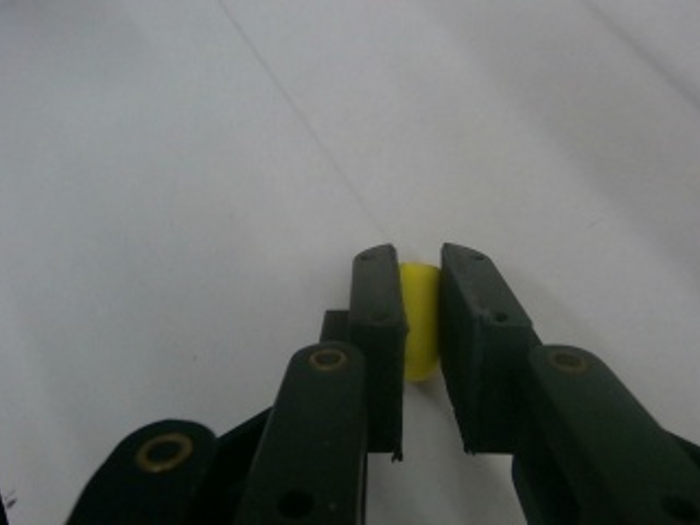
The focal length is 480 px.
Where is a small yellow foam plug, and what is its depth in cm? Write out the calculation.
Position in the image: (418, 274)
Opposite edges: (420, 265), (420, 379)
Apparent size = 379 − 265 = 114 px
Actual size ≈ 2.2 cm
Depth = focal length × actual size ÷ apparent size = 480 × 2.2 ÷ 114 = 9.3 cm
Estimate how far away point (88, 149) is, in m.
0.14
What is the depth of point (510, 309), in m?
0.08
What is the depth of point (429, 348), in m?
0.09
